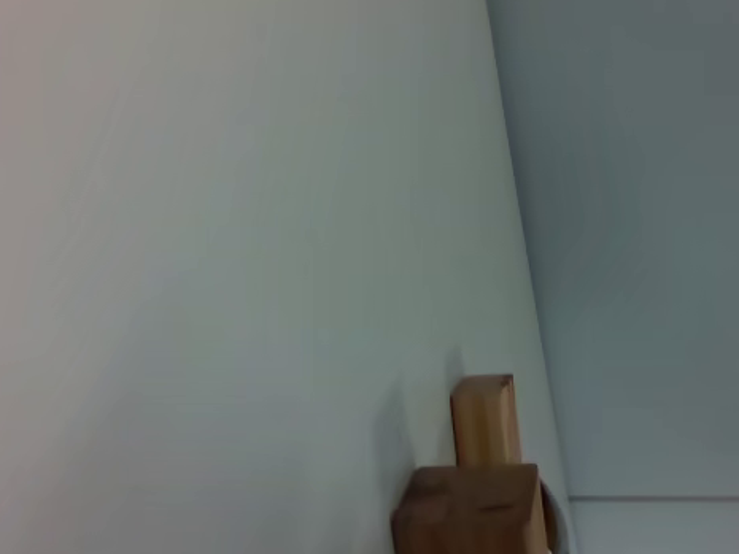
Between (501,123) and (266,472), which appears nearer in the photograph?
(266,472)

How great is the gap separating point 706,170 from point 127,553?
440 mm

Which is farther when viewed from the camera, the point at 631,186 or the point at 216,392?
the point at 631,186

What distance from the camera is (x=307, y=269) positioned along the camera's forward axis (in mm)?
167

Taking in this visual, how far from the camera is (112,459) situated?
10.0cm

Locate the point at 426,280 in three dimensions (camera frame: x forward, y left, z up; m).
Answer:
(0.264, -0.016, -0.001)

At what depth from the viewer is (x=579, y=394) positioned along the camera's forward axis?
0.589 meters

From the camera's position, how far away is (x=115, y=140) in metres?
0.107

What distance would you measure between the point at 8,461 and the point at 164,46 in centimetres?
5.9

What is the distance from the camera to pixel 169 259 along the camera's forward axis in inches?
4.61

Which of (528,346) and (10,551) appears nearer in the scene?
(10,551)

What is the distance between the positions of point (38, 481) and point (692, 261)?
1.565 ft

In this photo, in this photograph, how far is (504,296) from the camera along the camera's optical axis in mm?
428

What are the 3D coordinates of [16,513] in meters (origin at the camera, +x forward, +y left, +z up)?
(0.084, 0.031, -0.021)

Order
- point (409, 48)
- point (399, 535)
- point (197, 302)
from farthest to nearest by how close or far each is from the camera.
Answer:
point (409, 48)
point (399, 535)
point (197, 302)

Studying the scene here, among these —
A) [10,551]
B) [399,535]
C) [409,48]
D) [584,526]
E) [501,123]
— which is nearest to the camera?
[10,551]

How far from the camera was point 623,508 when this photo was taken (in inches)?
25.16

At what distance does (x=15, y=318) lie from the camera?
87 mm

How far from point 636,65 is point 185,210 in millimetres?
385

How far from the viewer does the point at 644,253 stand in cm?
52.2

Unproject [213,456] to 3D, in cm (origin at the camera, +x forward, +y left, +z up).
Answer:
(12.4, 2.0, -2.3)

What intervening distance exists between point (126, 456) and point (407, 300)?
0.142 m

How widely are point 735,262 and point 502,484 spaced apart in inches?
13.63
